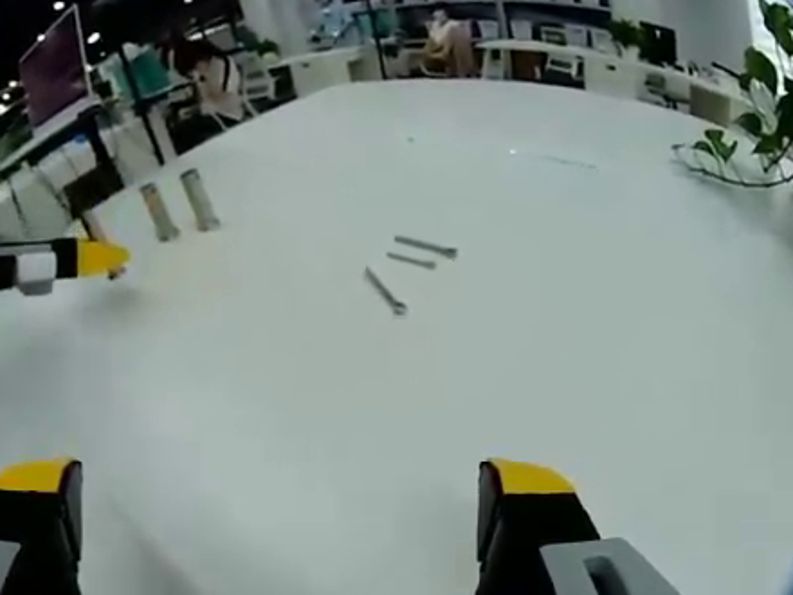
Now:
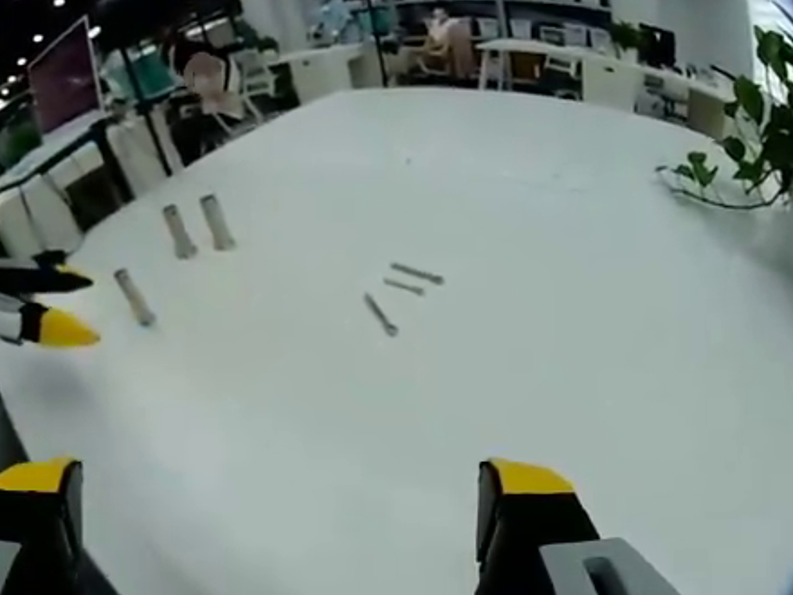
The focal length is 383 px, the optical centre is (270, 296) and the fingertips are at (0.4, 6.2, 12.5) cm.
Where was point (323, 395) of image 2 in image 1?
[317, 384]
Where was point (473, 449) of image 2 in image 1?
[480, 433]
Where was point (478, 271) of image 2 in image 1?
[488, 247]
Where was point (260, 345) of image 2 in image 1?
[247, 327]
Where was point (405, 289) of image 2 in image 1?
[413, 262]
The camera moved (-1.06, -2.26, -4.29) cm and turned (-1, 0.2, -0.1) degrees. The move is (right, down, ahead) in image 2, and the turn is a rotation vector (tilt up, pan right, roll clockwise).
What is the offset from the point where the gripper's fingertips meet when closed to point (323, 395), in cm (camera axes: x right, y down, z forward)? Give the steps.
In image 1: (317, 384)
Lens distortion: too large to triangulate
Depth by eye ≈ 25.2 cm
Right of the camera ≈ 3.6 cm
Down from the camera ≈ 6.7 cm
From the fingertips = (right, down, depth) - fingertips = (3.6, 6.7, 25.2) - (0.4, 6.2, 12.5) = (3.2, 0.5, 12.7) cm
Would closing now pinch that exact spot? no
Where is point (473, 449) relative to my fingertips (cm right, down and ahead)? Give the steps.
In image 1: (480, 433)
Lens distortion: too large to triangulate
Depth by eye ≈ 18.6 cm
Right of the camera ≈ 11.7 cm
Down from the camera ≈ 8.9 cm
From the fingertips = (right, down, depth) - fingertips = (11.7, 8.9, 18.6) - (0.4, 6.2, 12.5) = (11.3, 2.7, 6.1) cm
Would closing now pinch that exact spot? no
